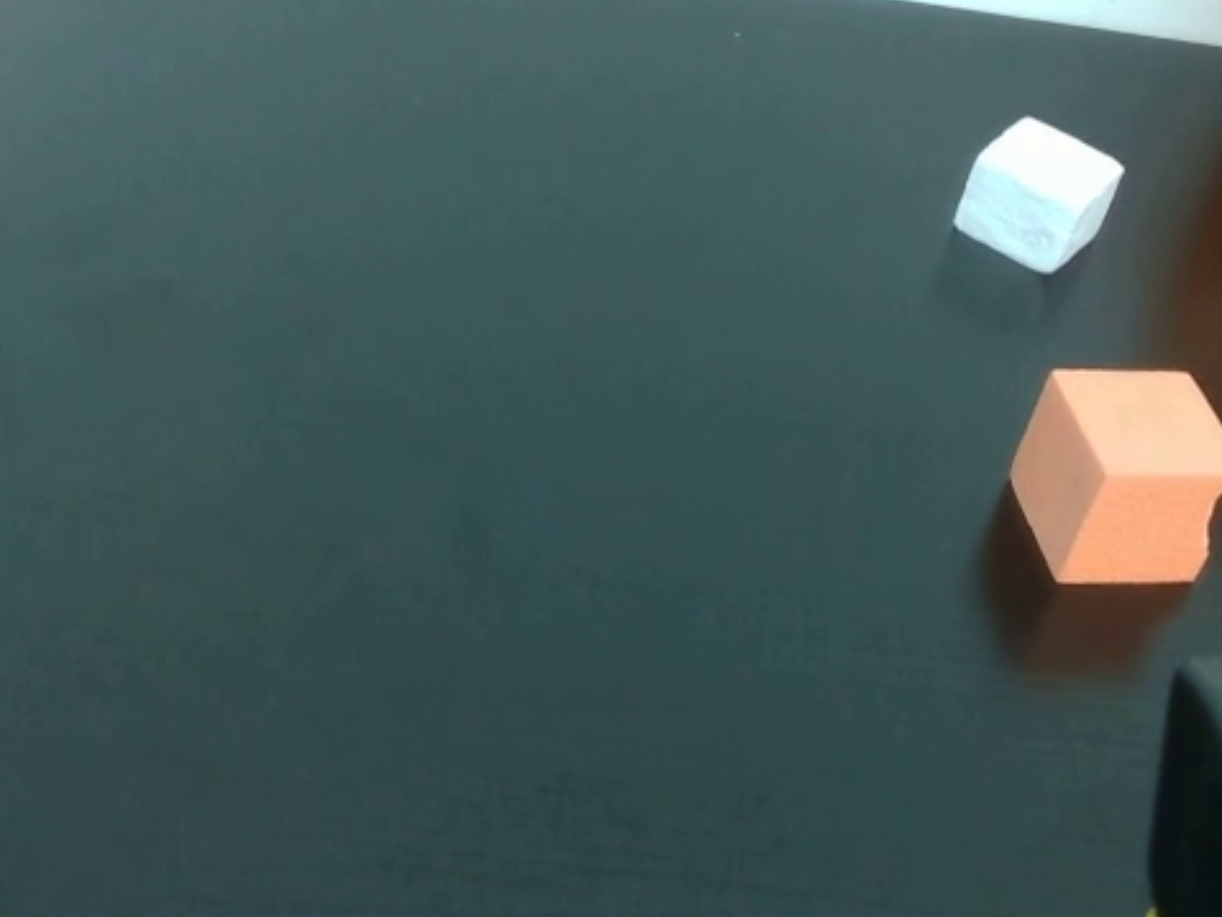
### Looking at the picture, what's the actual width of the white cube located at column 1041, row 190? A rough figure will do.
approximately 4 centimeters

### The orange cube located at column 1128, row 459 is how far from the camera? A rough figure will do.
approximately 35 centimeters

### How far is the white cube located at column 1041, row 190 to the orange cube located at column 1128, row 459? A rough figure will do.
approximately 13 centimeters

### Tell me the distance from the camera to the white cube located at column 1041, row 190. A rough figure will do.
approximately 46 centimeters

